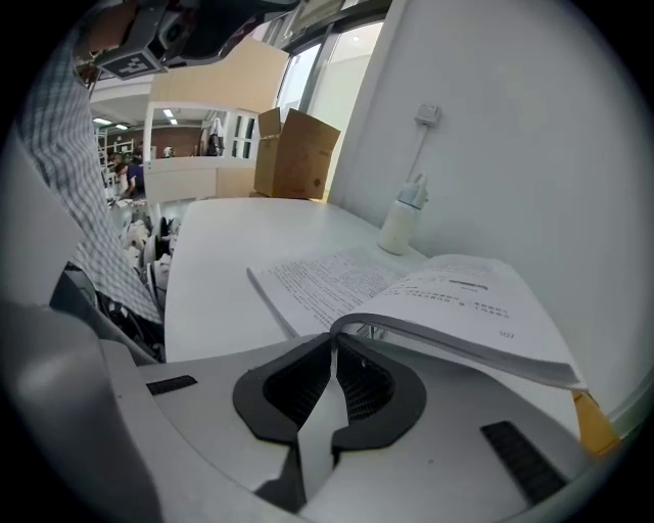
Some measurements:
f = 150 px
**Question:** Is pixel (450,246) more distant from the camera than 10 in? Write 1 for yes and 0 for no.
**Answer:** 1

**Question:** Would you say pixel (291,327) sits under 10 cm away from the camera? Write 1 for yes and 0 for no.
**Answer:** 0

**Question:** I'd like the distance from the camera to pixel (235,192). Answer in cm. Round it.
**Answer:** 117 cm

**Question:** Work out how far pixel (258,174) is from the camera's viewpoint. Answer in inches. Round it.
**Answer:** 28 in

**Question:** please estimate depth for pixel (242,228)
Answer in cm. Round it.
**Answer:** 31 cm

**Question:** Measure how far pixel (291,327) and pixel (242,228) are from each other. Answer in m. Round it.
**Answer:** 0.26 m

